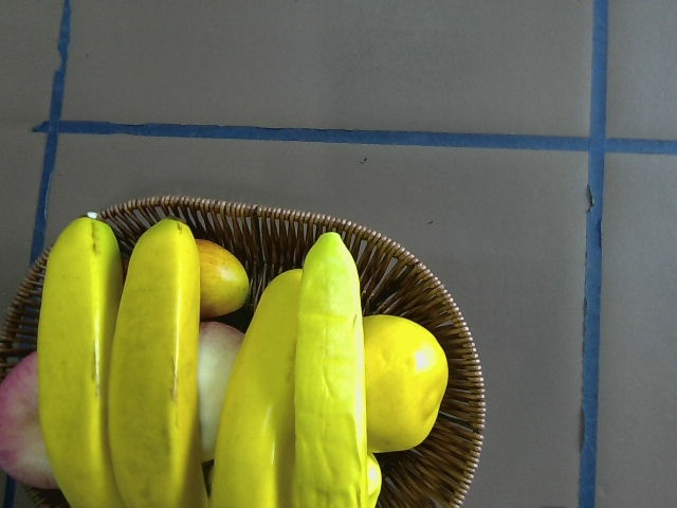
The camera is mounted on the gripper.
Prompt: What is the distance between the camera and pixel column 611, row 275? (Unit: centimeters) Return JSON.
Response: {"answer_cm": 32.7}

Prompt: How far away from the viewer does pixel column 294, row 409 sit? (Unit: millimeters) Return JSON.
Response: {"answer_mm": 241}

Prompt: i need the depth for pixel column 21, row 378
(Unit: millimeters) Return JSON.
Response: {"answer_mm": 276}

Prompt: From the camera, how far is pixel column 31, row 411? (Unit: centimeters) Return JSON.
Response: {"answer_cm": 26.8}

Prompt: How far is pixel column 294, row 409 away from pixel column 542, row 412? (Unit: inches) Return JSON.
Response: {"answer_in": 7.1}

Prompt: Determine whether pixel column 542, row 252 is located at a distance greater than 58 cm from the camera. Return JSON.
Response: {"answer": false}

